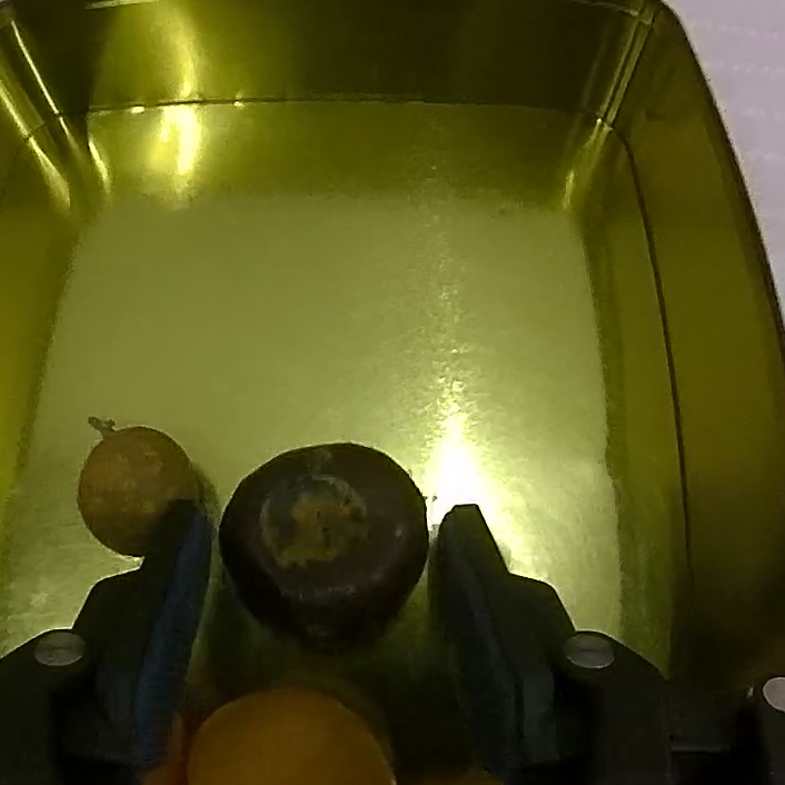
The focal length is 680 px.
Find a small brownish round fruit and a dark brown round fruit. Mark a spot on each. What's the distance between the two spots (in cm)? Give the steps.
Small brownish round fruit: pixel (135, 474), depth ≈ 12.4 cm
Dark brown round fruit: pixel (326, 529), depth ≈ 11.4 cm
Offset in the image plane ≈ 3.7 cm
Depth offset = 12.4 − 11.4 = 1.0 cm
Distance = √(offset in the image plane² + depth offset²) = √(3.7² + 1.0²) = 3.8 cm
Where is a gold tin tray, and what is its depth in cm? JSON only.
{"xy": [443, 218], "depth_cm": 16.4}
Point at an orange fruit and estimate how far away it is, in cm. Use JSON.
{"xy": [289, 781], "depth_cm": 9.2}
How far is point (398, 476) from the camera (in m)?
0.119
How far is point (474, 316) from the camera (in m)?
0.153
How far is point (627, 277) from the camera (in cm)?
15.5
